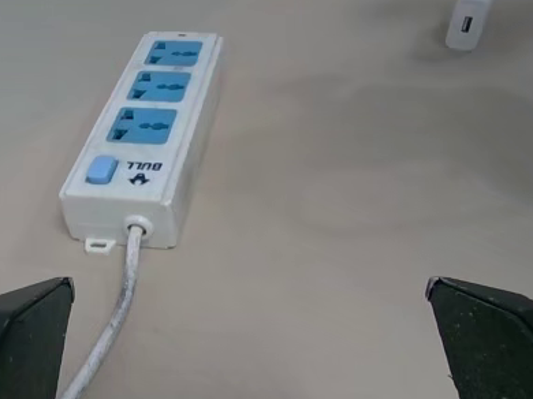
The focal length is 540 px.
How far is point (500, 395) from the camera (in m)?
0.080
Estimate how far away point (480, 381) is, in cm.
8.7
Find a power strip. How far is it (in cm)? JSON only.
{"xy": [133, 174], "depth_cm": 26.9}
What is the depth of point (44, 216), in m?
0.299
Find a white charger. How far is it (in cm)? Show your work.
Position in the image: (466, 26)
Opposite edges: (455, 6), (487, 17)
Apparent span = √((487 - 455)² + (17 - 6)²) = 34 px
Real span ≈ 2.3 cm
Depth = focal length × real span / apparent span = 540 × 2.3 / 34 = 36.5 cm
